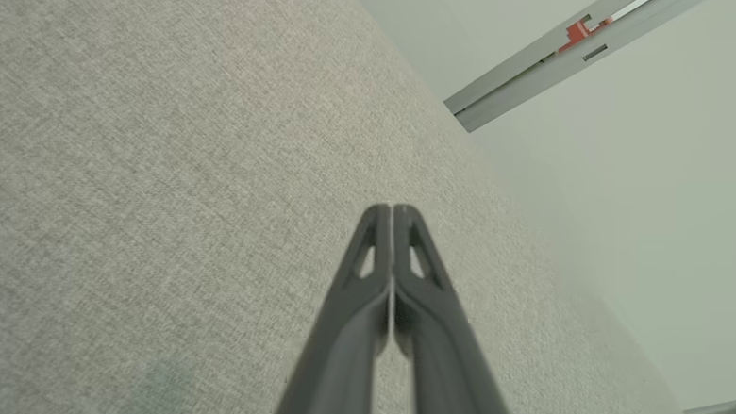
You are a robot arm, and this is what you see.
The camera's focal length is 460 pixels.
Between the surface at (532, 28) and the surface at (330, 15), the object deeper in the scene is the surface at (532, 28).
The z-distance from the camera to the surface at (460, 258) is 12.0 in.
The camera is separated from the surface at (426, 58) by 28.2 in.
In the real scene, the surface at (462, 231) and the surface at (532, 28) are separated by 18.3 in, point to point.
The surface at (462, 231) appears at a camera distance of 12.8 in.
